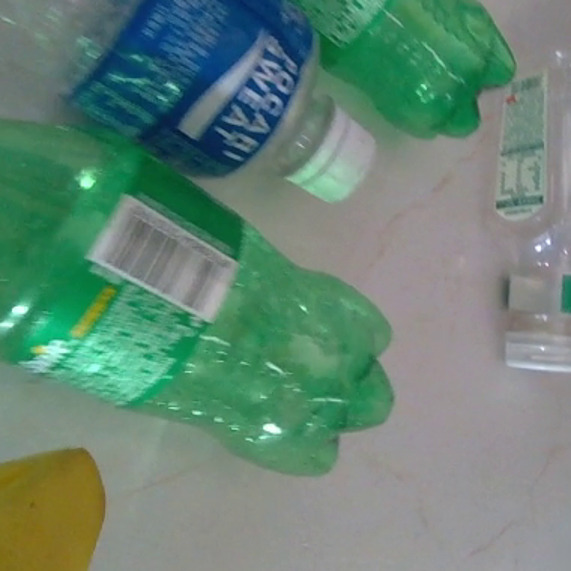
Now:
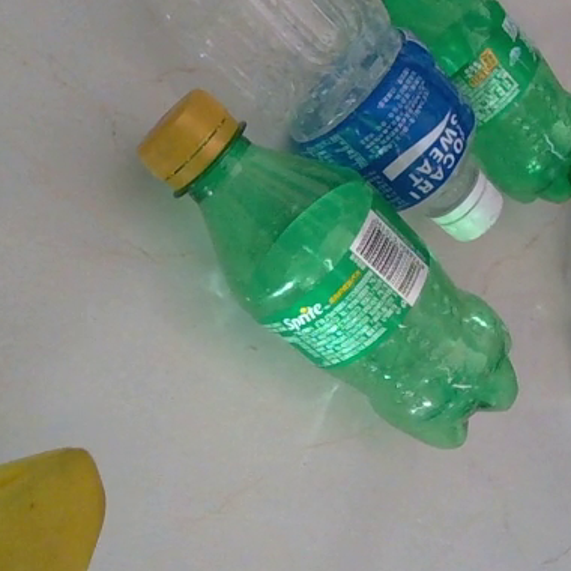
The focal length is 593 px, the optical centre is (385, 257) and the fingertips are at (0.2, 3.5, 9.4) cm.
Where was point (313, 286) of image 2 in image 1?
[41, 318]
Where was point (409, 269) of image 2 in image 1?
[200, 271]
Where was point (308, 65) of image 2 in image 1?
out of view
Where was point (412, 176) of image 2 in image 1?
[220, 130]
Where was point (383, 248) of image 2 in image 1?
[150, 248]
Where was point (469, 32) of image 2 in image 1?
out of view
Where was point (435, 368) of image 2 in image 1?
[273, 388]
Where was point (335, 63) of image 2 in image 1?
out of view
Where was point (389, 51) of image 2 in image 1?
out of view
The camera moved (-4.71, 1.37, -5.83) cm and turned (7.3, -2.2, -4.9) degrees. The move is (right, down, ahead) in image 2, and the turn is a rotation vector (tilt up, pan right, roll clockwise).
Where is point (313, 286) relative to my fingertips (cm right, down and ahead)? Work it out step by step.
Same point in image 1: (41, 318)
Lens distortion: small
Without the rotation = (41, 318) rotated by (-7.3, 2.2, 4.9) degrees = (58, 365)
Disparity in x = 58 - 313 = -255 px
Pixels from centre = 58 - 385 = -327 px
Depth = (focal length · move right - pixels from centre · move ahead) / disparity = (593 · (-4.71) - (-327) · (-5.83)) / (-255) = (-2793.03 - 1906.41) / (-255) = -4699.44 / (-255) = 18.4 cm
Right of the camera = (x - centre x) · depth / focal length = (313 - 385) · 18.4 / 593 = -2.2 cm
Down from the camera = (y - centre y) · depth / focal length = (286 - 257) · 18.4 / 593 = 0.9 cm
From the fingertips = (right, down, depth) - fingertips = (-2.2, 0.9, 18.4) - (0.2, 3.5, 9.4) = (-2.4, -2.6, 9.0) cm
Is that point where the fingertips would close? no
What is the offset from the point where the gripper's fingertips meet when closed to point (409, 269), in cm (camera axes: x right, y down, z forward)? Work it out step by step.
Same point in image 1: (200, 271)
Lens distortion: small
Without the rotation = (200, 271) rotated by (-7.3, 2.2, 4.9) degrees = (219, 332)
Disparity in x = 219 - 409 = -190 px
Pixels from centre = 219 - 385 = -166 px
Depth = (focal length · move right - pixels from centre · move ahead) / disparity = (593 · (-4.71) - (-166) · (-5.83)) / (-190) = (-2793.03 - 967.78) / (-190) = -3760.81 / (-190) = 19.8 cm
Right of the camera = (x - centre x) · depth / focal length = (409 - 385) · 19.8 / 593 = 0.8 cm
Down from the camera = (y - centre y) · depth / focal length = (269 - 257) · 19.8 / 593 = 0.4 cm
From the fingertips = (right, down, depth) - fingertips = (0.8, 0.4, 19.8) - (0.2, 3.5, 9.4) = (0.6, -3.1, 10.4) cm
Is that point where the fingertips would close? no
